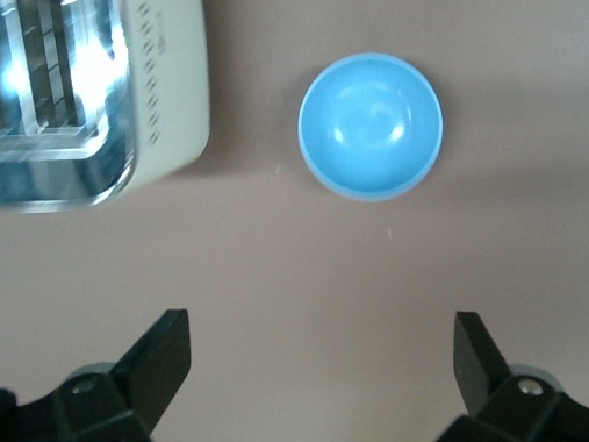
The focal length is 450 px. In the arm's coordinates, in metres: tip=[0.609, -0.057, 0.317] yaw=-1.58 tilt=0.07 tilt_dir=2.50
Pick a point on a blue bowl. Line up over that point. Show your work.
Blue bowl: at (371, 126)
Where the gripper would land: (351, 190)
Offset right in the image ≈ 0.020 m
Offset up in the image ≈ 0.061 m
Image right, in the arm's axes = (cos(yaw), sin(yaw)) = (cos(-1.58), sin(-1.58)) = (-0.009, -1.000)
Image up, in the arm's axes = (-sin(yaw), cos(yaw)) = (1.000, -0.009)
Move = offset right × image right + offset up × image up = 0.020 × (-0.009, -1.000) + 0.061 × (1.000, -0.009) = (0.061, -0.021) m
Target = tip + move = (0.609, -0.057) + (0.061, -0.021) = (0.670, -0.078) m
Distance to move = √(0.061² + (-0.021)²) = 0.065 m
Lined up to begin with (within 0.02 m)? 0.065 ≥ 0.02, so no
